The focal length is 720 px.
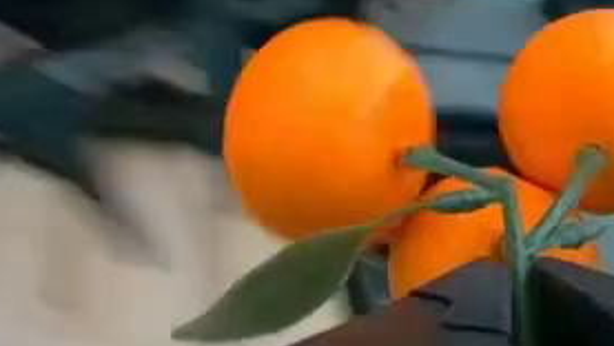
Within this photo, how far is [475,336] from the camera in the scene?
0.067m

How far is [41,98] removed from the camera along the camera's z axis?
279 millimetres

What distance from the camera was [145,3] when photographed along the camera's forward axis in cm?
29.7

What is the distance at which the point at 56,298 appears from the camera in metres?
0.480

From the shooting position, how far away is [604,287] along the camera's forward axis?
0.080 metres

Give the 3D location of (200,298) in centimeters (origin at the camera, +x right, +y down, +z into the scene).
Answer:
(-6.7, 8.3, 49.9)

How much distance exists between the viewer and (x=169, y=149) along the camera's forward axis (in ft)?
2.039

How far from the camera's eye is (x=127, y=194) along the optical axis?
0.569m

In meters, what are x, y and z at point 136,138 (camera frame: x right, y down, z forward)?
(-0.133, -0.028, 0.623)

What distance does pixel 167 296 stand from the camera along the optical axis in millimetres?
496

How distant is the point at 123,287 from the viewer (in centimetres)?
49.7

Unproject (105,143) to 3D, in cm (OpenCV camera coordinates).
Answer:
(-15.4, -2.4, 61.3)

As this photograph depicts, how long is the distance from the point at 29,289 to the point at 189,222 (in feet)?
0.382

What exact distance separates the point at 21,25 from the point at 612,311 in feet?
0.893
